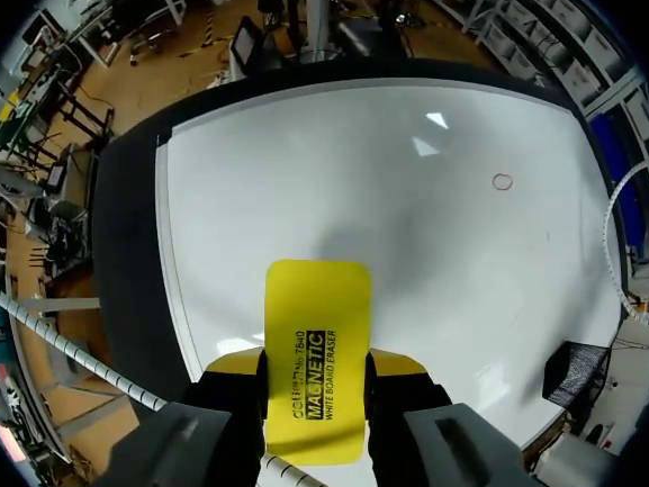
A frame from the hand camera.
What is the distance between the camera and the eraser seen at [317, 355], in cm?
In this image, the depth of the eraser seen at [317, 355] is roughly 8.8 cm.
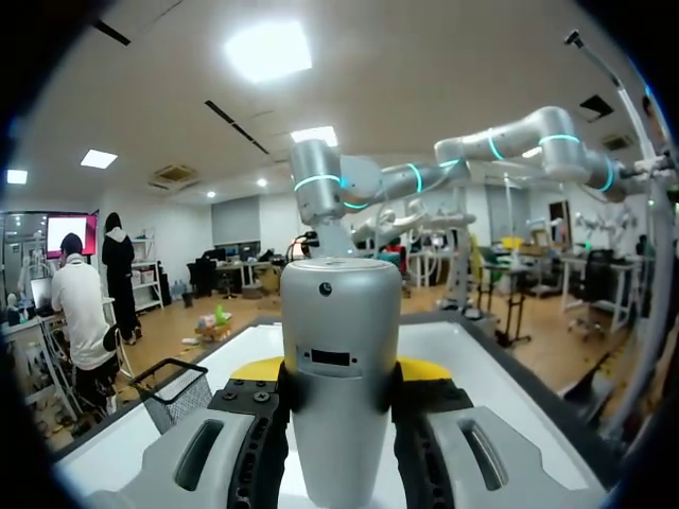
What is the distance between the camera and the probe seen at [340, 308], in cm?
In this image, the depth of the probe seen at [340, 308] is roughly 7.3 cm.
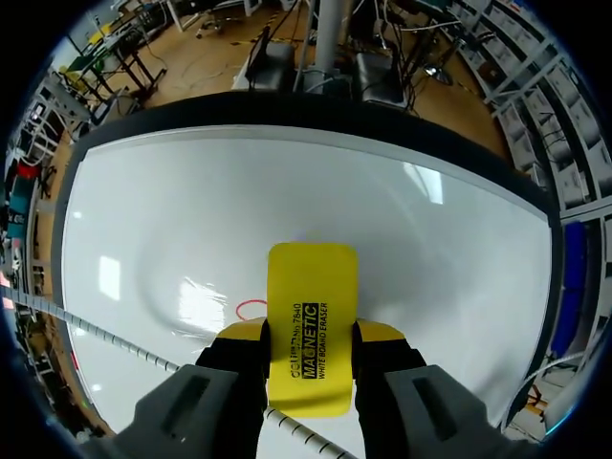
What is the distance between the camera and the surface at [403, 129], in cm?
In this image, the depth of the surface at [403, 129] is roughly 17.4 cm.
